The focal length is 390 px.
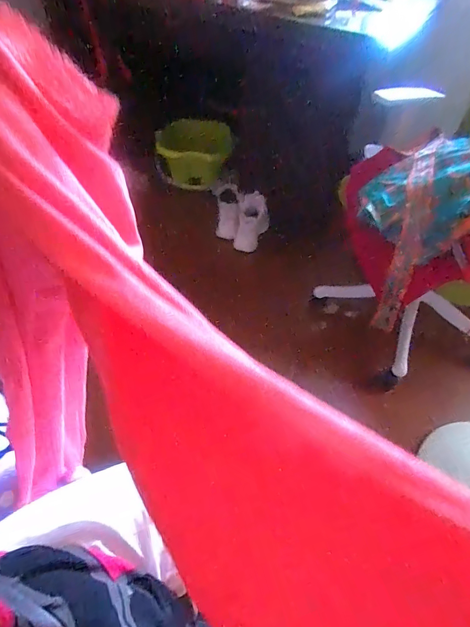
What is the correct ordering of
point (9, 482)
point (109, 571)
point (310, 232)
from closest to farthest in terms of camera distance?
point (109, 571) < point (9, 482) < point (310, 232)

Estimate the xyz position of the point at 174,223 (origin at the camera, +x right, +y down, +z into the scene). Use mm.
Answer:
(-257, -383, 1631)

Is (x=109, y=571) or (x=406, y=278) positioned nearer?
(x=109, y=571)

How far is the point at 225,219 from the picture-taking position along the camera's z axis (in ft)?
5.12

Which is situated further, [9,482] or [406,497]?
[9,482]

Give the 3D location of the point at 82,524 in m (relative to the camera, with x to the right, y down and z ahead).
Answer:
(-0.132, 0.182, 0.343)

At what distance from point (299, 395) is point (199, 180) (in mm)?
1636

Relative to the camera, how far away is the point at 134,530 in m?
0.35

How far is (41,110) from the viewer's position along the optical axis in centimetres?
26.2

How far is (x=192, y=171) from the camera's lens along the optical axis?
65.86 inches

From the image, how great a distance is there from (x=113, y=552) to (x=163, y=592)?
0.184 feet

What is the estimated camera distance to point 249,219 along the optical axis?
1538 mm

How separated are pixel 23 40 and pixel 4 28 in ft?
0.04

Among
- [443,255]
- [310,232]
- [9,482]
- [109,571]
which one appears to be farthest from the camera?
[310,232]

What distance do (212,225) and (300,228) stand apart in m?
0.36

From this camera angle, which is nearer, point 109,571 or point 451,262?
point 109,571

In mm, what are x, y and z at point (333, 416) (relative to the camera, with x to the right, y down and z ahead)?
(46, 48, 188)

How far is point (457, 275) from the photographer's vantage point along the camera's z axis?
87.9 centimetres

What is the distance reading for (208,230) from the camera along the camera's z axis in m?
1.60

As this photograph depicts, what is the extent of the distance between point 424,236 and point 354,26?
761 mm

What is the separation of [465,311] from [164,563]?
0.93m

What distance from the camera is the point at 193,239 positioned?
164.9cm

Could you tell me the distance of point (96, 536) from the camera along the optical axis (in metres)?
0.34
